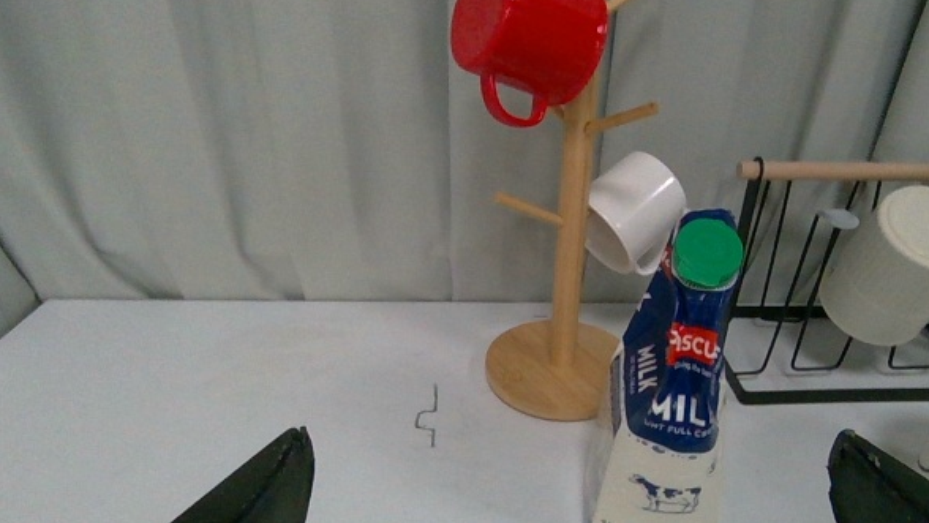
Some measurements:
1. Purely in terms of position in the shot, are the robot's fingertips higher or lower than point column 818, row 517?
In the shot, the robot's fingertips appear higher than point column 818, row 517.
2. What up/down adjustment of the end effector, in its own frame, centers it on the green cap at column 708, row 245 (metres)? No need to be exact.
The TCP, moving up or down in gripper coordinates to center on the green cap at column 708, row 245, needs to go 0.05 metres down.
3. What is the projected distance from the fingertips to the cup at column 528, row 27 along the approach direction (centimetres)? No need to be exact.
Depth-wise, along the approach, the cup at column 528, row 27 lies in front of the fingers by 28 centimetres.
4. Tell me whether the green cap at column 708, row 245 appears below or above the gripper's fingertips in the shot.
The green cap at column 708, row 245 appears above the gripper's fingertips in the shot.
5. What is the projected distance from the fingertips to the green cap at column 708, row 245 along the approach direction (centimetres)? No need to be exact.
Depth-wise, along the approach, the green cap at column 708, row 245 lies in front of the fingers by 17 centimetres.
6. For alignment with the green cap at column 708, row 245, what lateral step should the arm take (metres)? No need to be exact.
Seen from the wrist camera, the green cap at column 708, row 245 is offset from the fingertips by 0.08 metres to the right.
